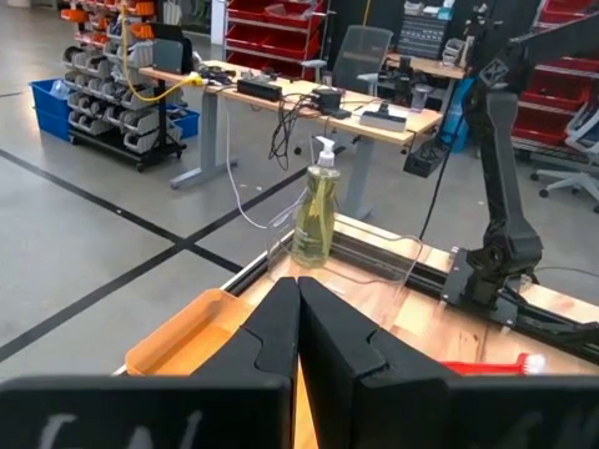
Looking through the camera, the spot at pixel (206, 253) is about 2.23 m away.
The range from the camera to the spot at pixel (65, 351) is 1.52 m.
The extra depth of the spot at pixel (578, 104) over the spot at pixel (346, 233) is 2.91 m.
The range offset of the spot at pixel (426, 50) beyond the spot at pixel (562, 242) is 1.43 m.
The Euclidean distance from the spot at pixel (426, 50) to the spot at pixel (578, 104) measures 1.50 m.
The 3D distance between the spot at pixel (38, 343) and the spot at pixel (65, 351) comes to 0.12 m.
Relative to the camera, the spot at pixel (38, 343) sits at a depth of 1.53 m.
